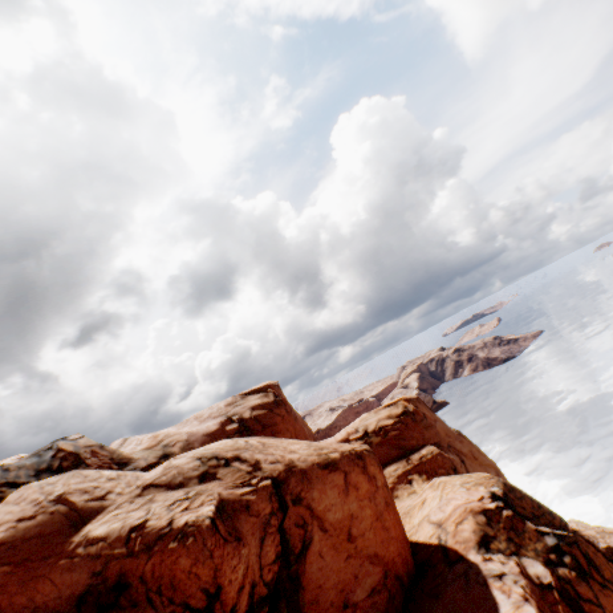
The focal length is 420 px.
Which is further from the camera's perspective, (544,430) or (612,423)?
(544,430)

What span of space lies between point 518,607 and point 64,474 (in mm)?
22645

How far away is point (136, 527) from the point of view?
18714 millimetres

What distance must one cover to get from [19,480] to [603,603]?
29921 mm

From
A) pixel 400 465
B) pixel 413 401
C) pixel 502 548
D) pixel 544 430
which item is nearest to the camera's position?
pixel 502 548

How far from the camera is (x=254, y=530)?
64.0ft

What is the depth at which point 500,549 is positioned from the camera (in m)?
22.8

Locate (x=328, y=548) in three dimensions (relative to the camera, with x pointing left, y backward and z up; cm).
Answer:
(-113, -2209, -1259)

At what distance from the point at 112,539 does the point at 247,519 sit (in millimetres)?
5739

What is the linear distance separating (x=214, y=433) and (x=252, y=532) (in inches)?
428

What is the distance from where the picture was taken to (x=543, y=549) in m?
22.5

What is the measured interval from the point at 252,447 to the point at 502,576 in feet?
47.6

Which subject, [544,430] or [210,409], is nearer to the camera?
[210,409]

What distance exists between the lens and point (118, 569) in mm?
17469

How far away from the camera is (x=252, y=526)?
19613mm

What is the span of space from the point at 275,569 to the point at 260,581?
892 millimetres

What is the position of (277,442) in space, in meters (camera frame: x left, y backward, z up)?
(1.86, -27.90, -9.01)

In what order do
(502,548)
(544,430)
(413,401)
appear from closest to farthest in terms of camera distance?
(502,548)
(413,401)
(544,430)

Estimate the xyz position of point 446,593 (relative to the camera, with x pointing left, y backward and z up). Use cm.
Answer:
(-720, -2199, -1487)

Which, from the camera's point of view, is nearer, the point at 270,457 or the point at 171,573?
the point at 171,573

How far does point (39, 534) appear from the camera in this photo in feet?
61.8

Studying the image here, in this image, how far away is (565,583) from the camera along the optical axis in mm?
20684

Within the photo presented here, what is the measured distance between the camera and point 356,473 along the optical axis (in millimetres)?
25514
